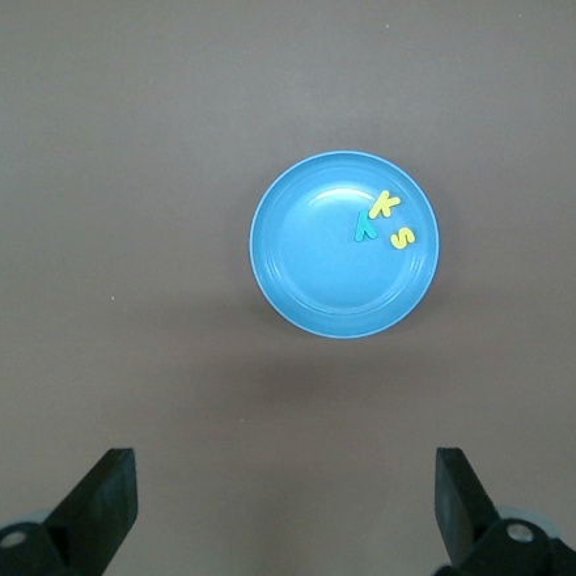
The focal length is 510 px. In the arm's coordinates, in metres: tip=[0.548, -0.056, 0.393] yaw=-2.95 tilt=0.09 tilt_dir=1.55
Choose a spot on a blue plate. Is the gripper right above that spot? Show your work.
Blue plate: pixel (343, 271)
Where the gripper would land: (317, 260)
Offset right in the image ≈ 0.028 m
Offset up in the image ≈ -0.013 m
Image right, in the arm's axes = (cos(yaw), sin(yaw)) = (cos(-2.95), sin(-2.95)) = (-0.982, -0.190)
Image up, in the arm's axes = (-sin(yaw), cos(yaw)) = (0.190, -0.982)
Move = offset right × image right + offset up × image up = 0.028 × (-0.982, -0.190) + (-0.013) × (0.190, -0.982) = (-0.030, 0.007) m
Goal = tip + move = (0.548, -0.056) + (-0.030, 0.007) = (0.518, -0.049) m
Distance to move = √((-0.030)² + 0.007²) = 0.031 m
Lined up (within 0.02 m)? 0.031 ≥ 0.02, so no
